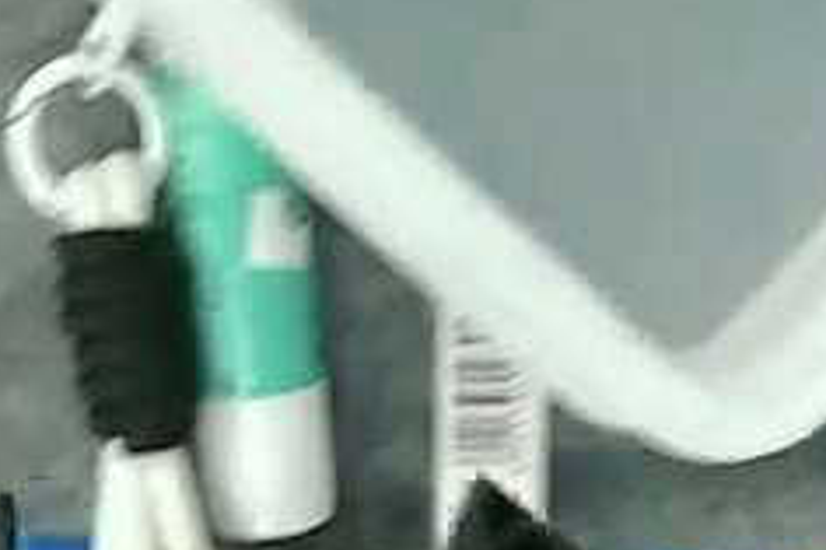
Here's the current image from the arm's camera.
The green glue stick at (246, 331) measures 18 mm across.
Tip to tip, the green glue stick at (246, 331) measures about 62 mm.
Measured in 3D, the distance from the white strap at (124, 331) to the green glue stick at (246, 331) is 19 mm.
